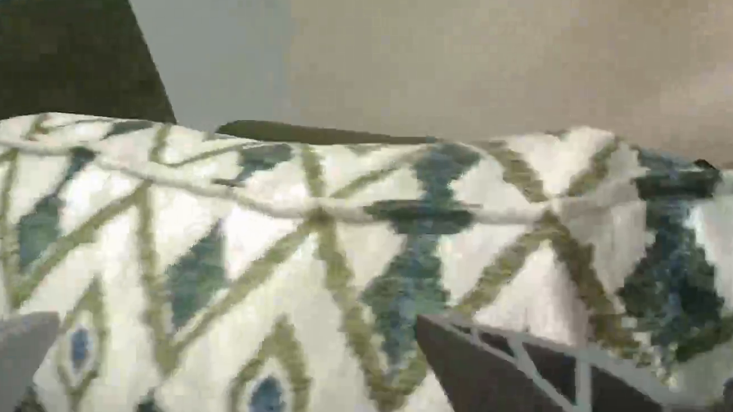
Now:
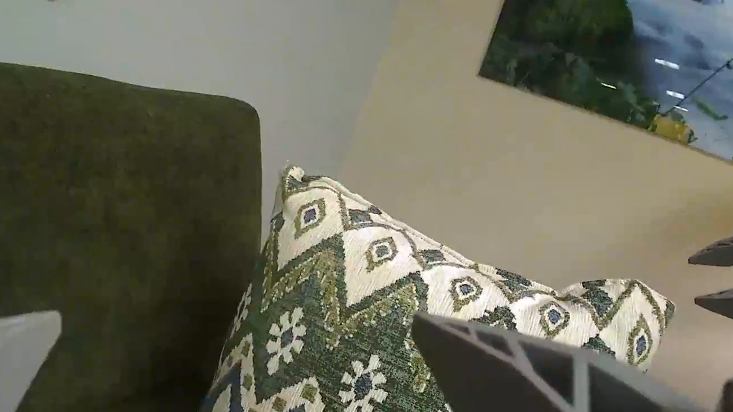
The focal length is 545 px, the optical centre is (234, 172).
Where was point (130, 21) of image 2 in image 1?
out of view
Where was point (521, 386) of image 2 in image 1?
on the gripper
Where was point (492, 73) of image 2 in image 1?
out of view
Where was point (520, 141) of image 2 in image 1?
out of view
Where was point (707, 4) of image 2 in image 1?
out of view
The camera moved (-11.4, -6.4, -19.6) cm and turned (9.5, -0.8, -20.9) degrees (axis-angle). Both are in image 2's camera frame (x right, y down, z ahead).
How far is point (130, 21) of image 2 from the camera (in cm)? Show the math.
Same point in image 1: out of view, so can't triangulate
Depth ≈ 110.0 cm
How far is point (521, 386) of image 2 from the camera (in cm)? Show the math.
Same point in image 1: it moves with the camera, so can't triangulate
Depth ≈ 7.8 cm
